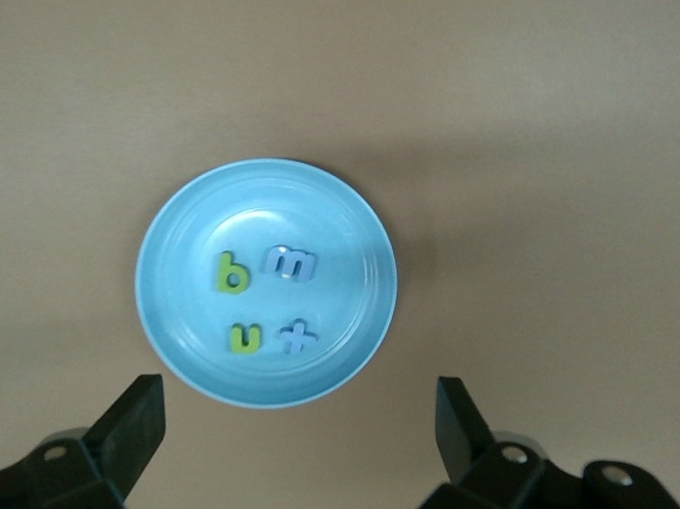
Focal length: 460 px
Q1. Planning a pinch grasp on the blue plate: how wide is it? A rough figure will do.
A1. About 199 mm.

